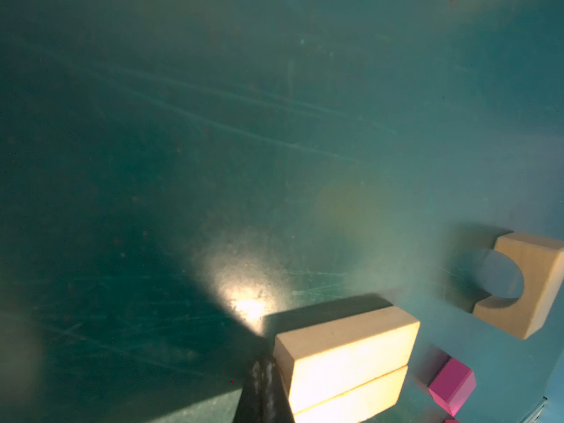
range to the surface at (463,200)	13.5 cm.
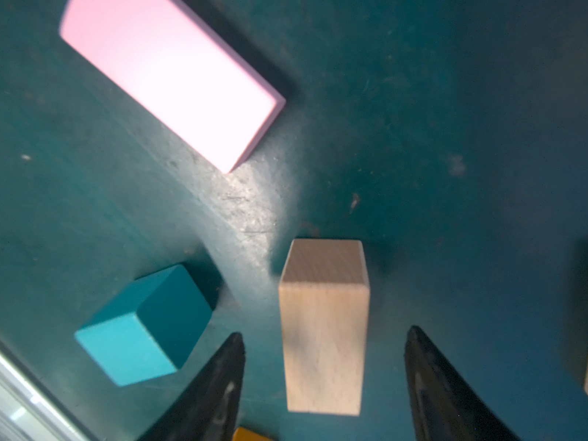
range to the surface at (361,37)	7.3 cm.
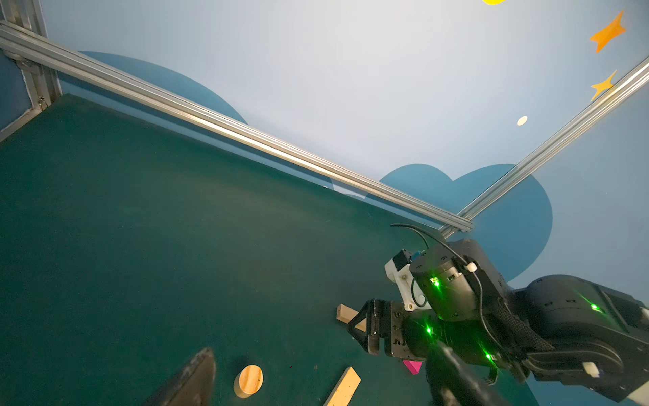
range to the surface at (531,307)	20.4 cm.
